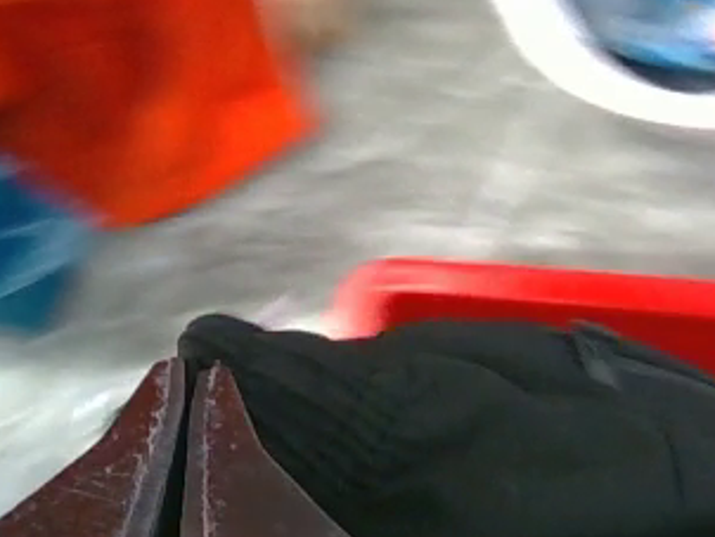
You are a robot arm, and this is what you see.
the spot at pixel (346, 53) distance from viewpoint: 18.4in
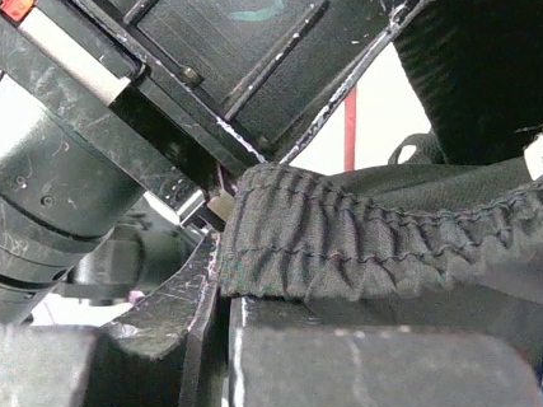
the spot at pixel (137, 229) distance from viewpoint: 19.8in
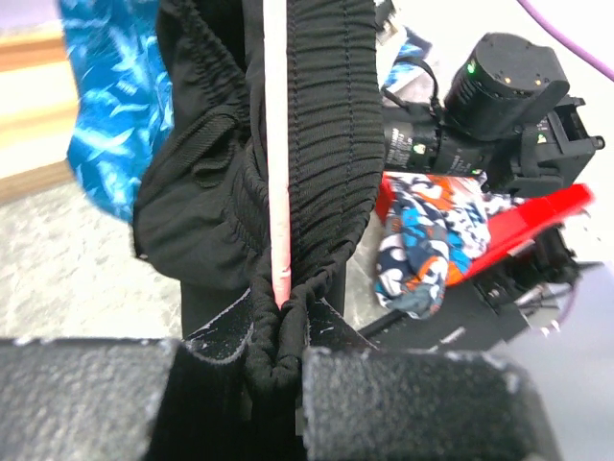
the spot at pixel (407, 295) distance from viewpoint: 19.8in
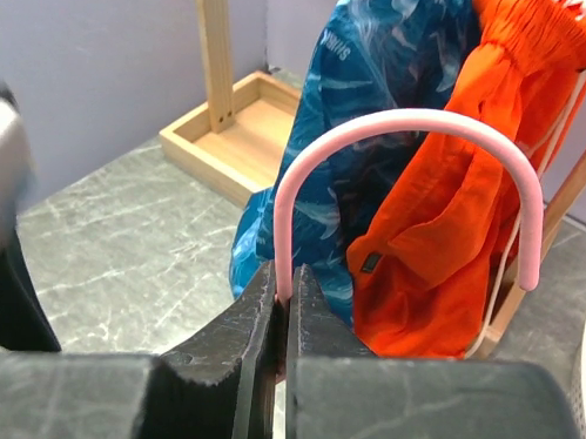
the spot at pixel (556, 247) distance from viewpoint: 26.4in
